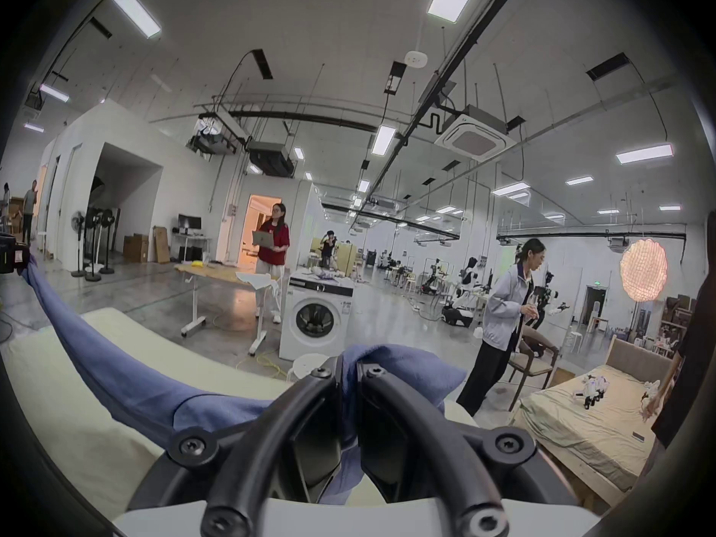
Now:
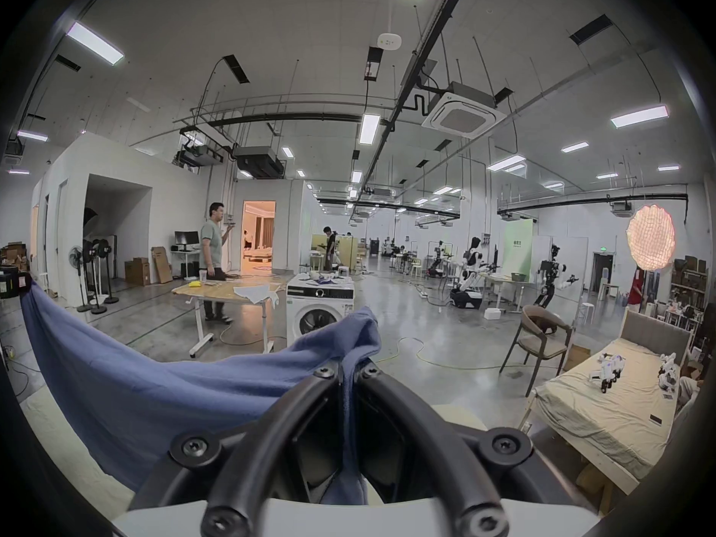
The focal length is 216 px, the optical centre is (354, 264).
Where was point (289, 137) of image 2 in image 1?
[303, 138]
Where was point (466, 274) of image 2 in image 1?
[460, 292]
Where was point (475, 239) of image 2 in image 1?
[473, 259]
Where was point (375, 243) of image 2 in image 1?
[372, 254]
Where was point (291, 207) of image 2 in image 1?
[296, 207]
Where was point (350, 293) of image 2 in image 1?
[350, 291]
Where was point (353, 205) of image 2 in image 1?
[355, 214]
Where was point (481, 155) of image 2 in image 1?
[487, 179]
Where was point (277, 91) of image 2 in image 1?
[299, 91]
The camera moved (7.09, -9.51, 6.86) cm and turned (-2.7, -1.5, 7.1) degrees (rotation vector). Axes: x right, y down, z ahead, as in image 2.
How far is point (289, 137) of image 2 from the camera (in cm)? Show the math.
Same point in image 1: (303, 138)
Lens distortion: too large to triangulate
Depth by eye ≈ 703.8 cm
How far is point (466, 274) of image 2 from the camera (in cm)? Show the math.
Same point in image 1: (460, 292)
Lens distortion: too large to triangulate
Depth by eye ≈ 444.0 cm
